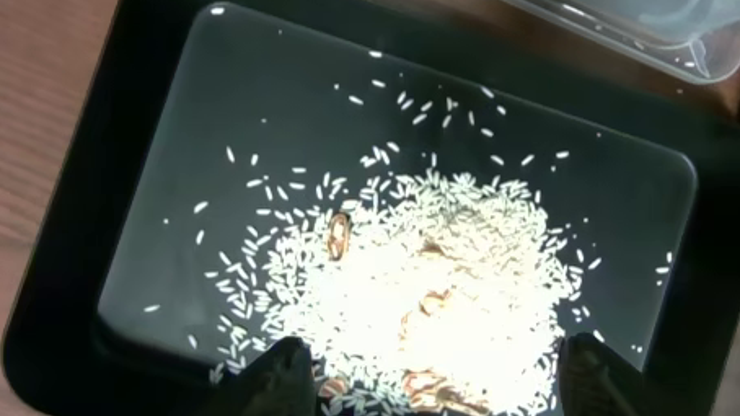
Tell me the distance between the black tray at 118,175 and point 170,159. 0.9 in
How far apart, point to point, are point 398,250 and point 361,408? 2.9 in
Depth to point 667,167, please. 9.3 in
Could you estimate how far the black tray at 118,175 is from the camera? 9.3 in
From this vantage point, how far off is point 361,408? 9.7 in
